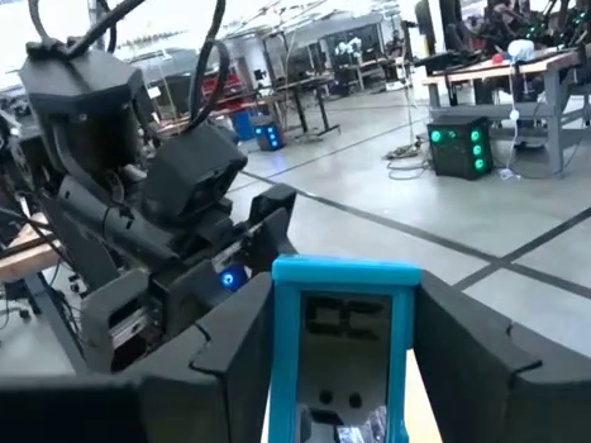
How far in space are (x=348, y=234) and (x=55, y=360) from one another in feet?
6.710

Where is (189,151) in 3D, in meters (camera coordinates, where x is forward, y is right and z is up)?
(0.242, -0.062, 0.041)

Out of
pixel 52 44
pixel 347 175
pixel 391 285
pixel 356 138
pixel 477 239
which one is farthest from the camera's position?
pixel 356 138

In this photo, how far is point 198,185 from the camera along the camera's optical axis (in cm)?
24.3

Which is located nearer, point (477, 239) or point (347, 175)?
point (477, 239)

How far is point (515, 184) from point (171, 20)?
14.523 feet

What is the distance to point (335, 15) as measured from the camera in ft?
18.422

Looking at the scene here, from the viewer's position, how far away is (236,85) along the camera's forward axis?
617.1 cm

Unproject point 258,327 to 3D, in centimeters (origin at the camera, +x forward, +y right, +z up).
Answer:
(8.0, -0.7, -2.1)

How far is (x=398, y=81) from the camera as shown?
5.781 meters

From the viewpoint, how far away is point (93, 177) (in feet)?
0.901

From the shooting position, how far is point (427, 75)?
3.779m

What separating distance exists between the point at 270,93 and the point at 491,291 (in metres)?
4.899

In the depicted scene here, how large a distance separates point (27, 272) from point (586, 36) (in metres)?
3.851

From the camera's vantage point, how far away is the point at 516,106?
118.79 inches

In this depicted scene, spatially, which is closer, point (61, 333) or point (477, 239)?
point (61, 333)

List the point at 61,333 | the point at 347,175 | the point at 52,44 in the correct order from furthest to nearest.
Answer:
the point at 347,175, the point at 61,333, the point at 52,44

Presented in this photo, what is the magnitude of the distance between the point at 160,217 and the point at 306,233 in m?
3.053

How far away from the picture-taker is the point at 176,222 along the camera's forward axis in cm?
26.3

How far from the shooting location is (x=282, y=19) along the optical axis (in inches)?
221.95

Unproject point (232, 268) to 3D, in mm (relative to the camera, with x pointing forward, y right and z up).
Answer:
(283, -43, -32)

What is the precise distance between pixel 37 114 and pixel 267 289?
21.7 centimetres

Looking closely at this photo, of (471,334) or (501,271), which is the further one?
(501,271)
